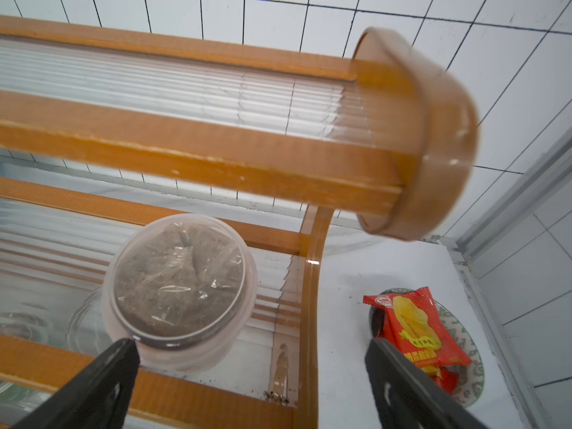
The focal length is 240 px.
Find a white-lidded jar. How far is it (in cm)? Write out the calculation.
Position in the image: (179, 289)
Endpoints: (117, 252), (241, 329)
Apparent size = sqrt((241 - 117)**2 + (329 - 252)**2) = 146 px
Real size ~ 7.8 cm
Distance from the camera = focal length * real size / apparent size = 240 * 7.8 / 146 = 12.8 cm
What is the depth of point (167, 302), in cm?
11.8
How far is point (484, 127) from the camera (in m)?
0.340
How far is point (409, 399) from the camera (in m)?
0.075
